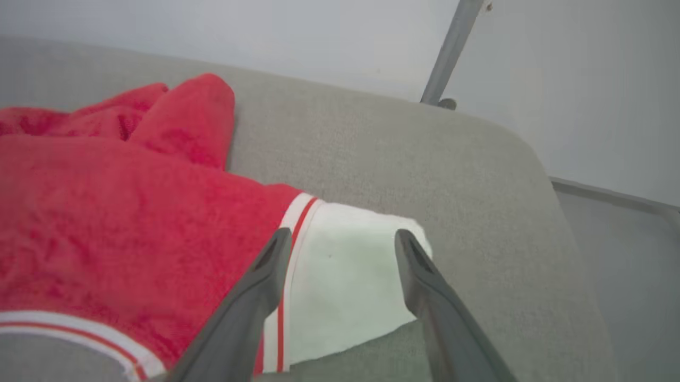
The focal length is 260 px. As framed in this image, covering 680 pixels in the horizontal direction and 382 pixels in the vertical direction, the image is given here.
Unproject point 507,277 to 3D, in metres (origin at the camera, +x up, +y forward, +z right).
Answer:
(-0.074, 0.218, 0.143)

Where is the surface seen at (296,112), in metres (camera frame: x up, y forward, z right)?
(0.094, 0.312, -0.050)

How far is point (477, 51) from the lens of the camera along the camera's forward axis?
1.572ft

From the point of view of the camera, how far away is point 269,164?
25.7 cm

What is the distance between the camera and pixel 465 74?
0.515m

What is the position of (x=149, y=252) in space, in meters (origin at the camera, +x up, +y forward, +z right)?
(-0.041, 0.173, -0.127)

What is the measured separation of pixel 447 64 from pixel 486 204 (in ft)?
1.167

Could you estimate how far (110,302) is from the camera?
15.8cm

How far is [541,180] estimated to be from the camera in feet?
0.948

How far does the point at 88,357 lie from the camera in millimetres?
168

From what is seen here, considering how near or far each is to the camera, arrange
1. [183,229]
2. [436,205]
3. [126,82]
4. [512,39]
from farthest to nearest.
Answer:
[512,39]
[126,82]
[436,205]
[183,229]

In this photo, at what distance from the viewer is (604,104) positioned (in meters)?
0.517

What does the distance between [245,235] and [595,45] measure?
65.0 centimetres

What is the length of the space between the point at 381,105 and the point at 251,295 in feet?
1.023

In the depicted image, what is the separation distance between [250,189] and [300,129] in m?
0.121

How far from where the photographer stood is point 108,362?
0.167 meters

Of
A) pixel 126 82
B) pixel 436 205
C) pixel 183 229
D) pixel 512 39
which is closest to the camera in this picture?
pixel 183 229

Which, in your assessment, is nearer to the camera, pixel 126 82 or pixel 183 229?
pixel 183 229

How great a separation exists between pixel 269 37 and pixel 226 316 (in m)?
0.551

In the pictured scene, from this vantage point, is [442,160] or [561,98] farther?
[561,98]

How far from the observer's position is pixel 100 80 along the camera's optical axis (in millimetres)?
327

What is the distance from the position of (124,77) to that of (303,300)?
378 mm

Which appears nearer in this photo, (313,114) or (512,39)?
(313,114)
